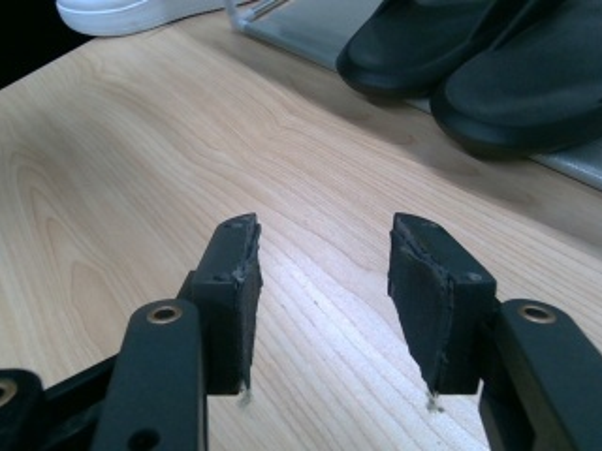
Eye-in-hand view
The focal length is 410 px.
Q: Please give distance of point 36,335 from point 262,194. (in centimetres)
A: 16.3 cm
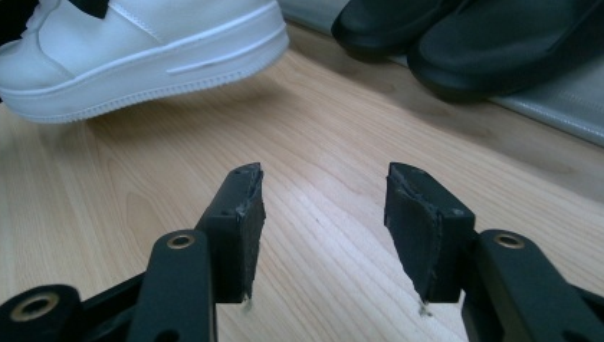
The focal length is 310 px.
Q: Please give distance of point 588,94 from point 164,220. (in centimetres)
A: 31.5 cm
